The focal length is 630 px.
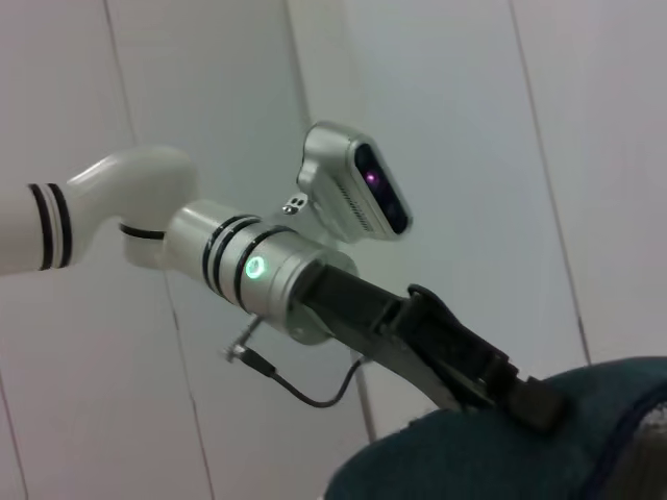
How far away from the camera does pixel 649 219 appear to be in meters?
0.51

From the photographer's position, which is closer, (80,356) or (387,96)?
(387,96)

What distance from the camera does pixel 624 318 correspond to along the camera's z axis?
55.5cm

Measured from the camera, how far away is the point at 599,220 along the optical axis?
1.823 ft

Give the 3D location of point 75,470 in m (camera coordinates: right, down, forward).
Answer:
(-0.490, 0.403, 1.179)

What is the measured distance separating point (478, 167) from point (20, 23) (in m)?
0.96

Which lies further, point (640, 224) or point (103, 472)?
point (103, 472)

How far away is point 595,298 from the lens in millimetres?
582

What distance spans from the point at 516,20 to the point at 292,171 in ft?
2.33

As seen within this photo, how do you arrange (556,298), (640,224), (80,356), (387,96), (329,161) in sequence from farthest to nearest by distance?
(80,356)
(387,96)
(556,298)
(640,224)
(329,161)

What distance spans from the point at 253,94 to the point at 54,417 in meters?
0.72

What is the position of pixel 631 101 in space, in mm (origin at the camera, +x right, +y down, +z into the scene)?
(227, -118, 498)

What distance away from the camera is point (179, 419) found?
1.20 m

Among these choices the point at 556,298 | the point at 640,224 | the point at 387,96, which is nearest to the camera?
the point at 640,224

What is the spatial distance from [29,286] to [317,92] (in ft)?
2.07

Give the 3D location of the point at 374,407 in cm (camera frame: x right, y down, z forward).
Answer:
(6.4, 29.2, 118.8)

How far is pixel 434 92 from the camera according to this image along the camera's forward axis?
75.9 cm

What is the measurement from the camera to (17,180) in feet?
3.83

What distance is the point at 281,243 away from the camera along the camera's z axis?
38.9 centimetres

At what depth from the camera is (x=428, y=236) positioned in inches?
33.20

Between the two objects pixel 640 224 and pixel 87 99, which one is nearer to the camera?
pixel 640 224

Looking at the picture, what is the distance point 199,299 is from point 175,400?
195mm

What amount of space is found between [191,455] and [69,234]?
879mm
